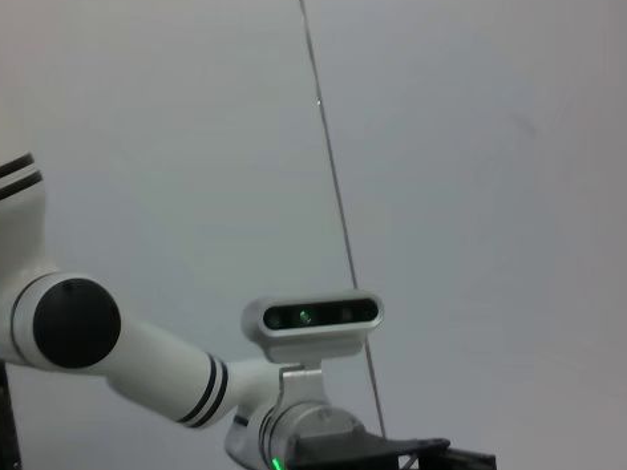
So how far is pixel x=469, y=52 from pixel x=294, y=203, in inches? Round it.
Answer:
11 inches
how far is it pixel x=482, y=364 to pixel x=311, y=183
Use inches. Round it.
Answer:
11 inches
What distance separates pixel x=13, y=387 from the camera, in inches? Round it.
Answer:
35 inches
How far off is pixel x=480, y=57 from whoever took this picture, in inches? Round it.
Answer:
38 inches
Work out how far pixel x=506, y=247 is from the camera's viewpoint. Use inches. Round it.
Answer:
38 inches
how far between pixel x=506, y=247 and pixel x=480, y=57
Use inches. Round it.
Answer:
9 inches
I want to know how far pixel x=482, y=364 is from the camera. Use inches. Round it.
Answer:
37 inches
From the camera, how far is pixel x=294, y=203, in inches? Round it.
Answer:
37 inches
